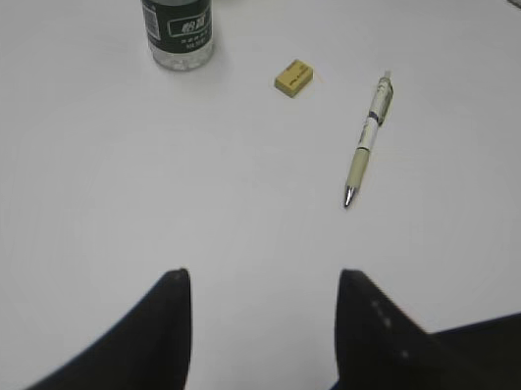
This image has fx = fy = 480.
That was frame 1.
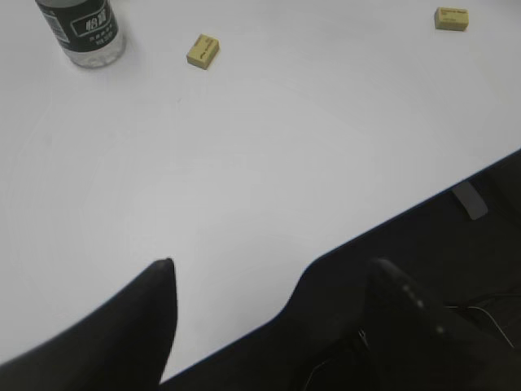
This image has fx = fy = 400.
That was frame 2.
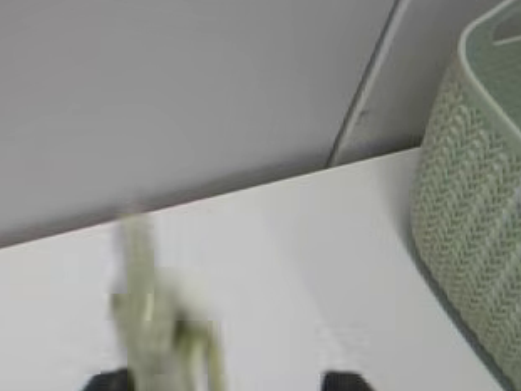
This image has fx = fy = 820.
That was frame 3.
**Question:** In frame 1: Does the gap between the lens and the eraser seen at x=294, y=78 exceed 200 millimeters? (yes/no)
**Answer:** Yes

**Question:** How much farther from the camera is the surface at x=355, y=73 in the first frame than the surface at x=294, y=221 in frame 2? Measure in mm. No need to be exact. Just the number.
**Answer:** 109

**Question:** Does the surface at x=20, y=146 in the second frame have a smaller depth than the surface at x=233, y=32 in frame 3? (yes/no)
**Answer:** No

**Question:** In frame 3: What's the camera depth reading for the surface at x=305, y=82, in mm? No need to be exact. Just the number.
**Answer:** 332

